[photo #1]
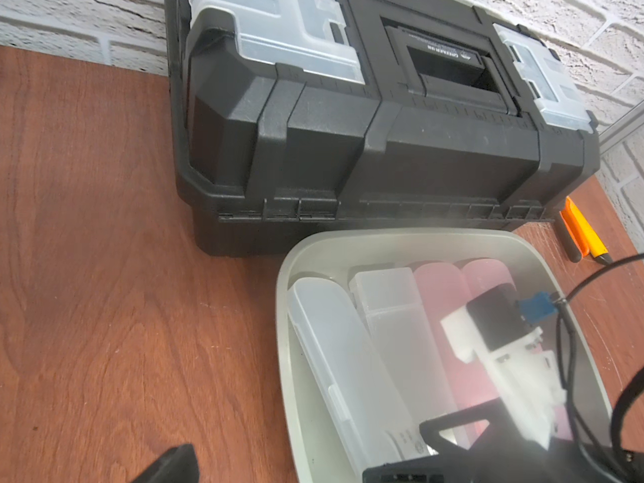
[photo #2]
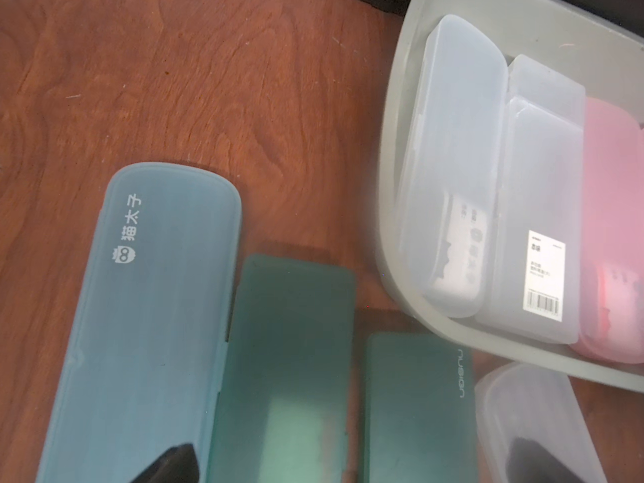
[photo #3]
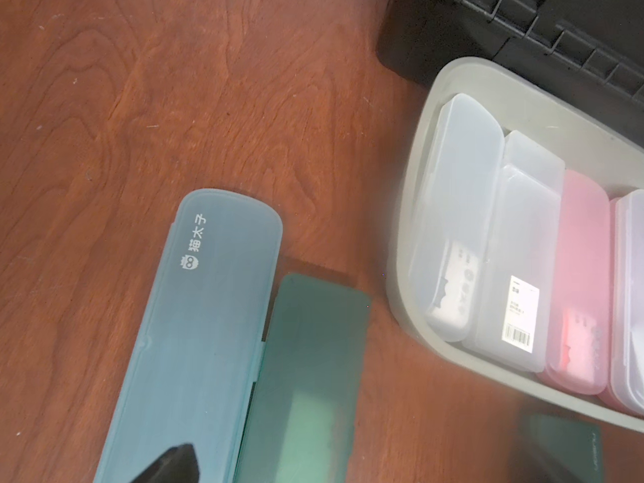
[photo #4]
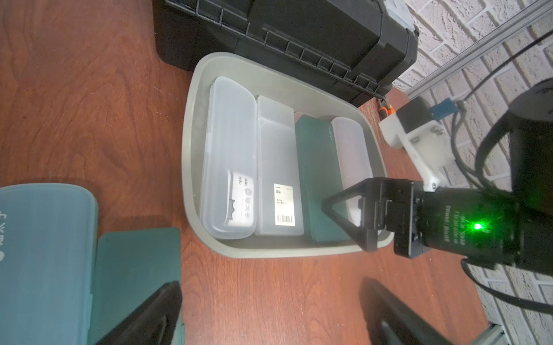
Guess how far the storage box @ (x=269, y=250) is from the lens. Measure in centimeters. approx. 20.8 centimeters
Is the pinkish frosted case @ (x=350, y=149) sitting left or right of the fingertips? right
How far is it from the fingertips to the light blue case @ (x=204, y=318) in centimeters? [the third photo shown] approx. 16.6 centimeters
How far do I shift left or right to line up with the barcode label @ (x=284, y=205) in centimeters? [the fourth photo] right: 1.7 centimeters
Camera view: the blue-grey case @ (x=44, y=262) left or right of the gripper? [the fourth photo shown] left
